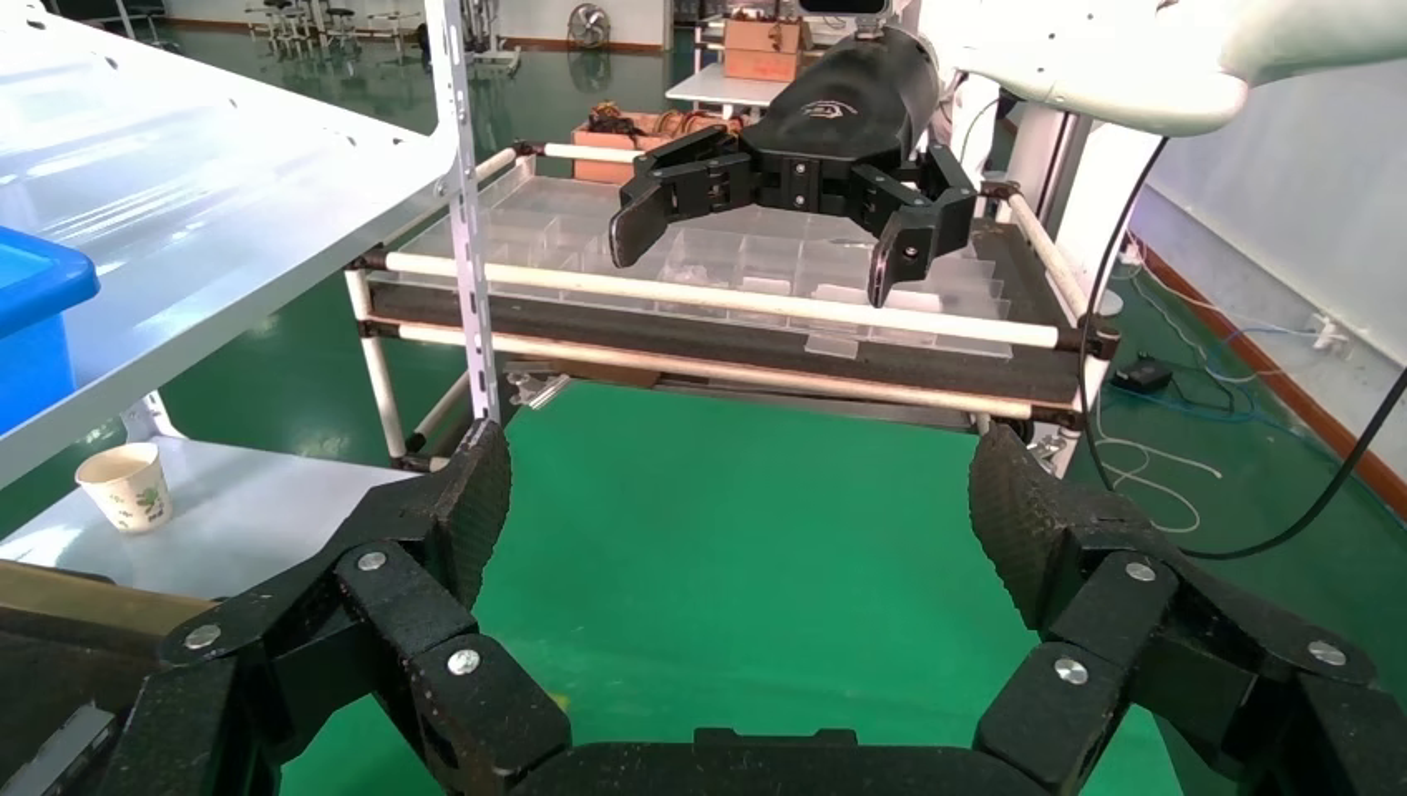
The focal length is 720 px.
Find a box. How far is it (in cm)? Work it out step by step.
Pixel: (764, 45)
Edge pixels: (725, 51), (803, 51)
Span in pixels = 803 - 725 = 78 px
Real span: about 45.6 cm
Distance = focal length * real span / span in pixels = 720 * 45.6 / 78 = 420.9 cm
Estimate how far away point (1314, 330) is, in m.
2.327
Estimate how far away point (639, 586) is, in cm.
61.6
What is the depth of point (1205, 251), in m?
2.923
